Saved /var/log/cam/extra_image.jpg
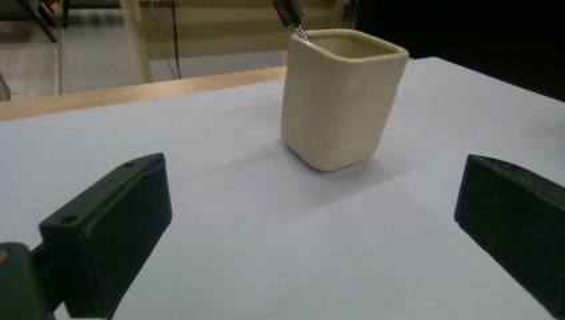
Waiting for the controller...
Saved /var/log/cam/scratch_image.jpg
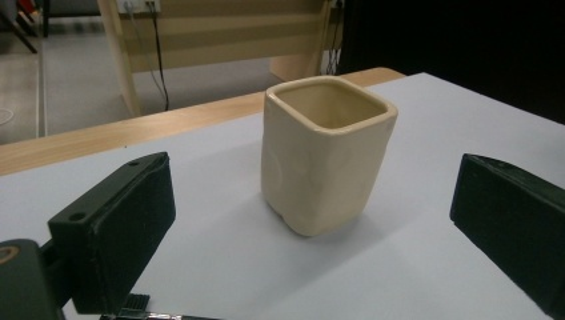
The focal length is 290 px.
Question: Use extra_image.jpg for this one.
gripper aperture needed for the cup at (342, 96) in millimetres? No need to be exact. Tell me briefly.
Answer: Something like 96 mm.

